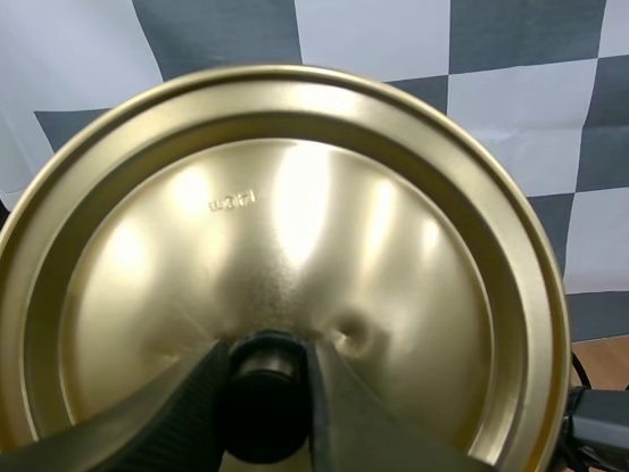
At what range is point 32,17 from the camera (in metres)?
0.430

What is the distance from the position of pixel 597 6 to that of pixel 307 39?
29.5 cm

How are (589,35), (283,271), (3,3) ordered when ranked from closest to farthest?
(283,271) < (3,3) < (589,35)

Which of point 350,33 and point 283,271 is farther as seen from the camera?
point 350,33

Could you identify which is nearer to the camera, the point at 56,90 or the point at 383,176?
the point at 383,176

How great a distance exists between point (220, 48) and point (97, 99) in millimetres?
142

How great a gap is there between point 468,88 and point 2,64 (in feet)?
1.600

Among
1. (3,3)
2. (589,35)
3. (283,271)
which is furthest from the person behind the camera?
(589,35)

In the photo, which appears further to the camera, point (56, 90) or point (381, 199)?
point (56, 90)

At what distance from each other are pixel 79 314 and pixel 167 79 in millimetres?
358

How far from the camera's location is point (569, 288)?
0.611 meters

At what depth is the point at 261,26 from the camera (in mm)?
450

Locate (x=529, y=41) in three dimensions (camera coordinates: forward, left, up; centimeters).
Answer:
(46.5, -22.6, 20.5)

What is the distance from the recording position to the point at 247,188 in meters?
0.168

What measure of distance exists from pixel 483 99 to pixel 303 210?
0.407 meters

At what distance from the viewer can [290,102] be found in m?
0.164

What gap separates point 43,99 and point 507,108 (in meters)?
0.506

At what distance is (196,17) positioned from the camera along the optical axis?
43.9 centimetres

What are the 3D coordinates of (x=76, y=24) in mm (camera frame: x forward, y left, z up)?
(434, 232, 207)

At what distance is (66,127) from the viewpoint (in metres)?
0.484

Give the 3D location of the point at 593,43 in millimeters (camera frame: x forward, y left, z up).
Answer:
(463, -293, 202)

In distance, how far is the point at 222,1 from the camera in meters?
0.435

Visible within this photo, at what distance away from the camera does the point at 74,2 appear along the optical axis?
1.394ft
